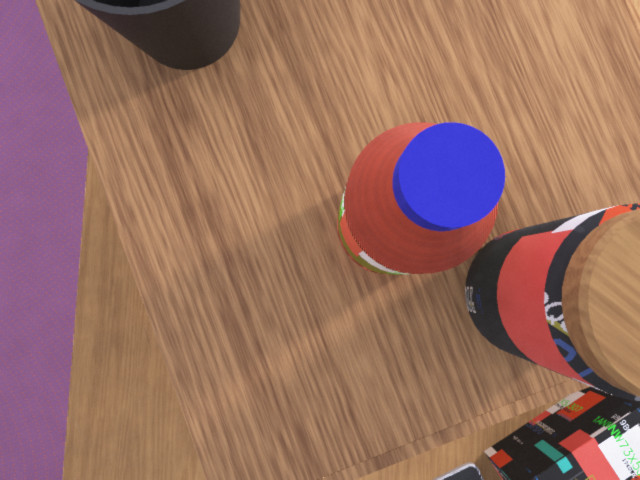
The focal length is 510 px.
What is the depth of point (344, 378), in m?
0.28
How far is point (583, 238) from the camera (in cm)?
17.5
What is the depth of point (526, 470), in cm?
48.3
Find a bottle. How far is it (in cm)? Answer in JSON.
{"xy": [427, 191], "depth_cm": 14.4}
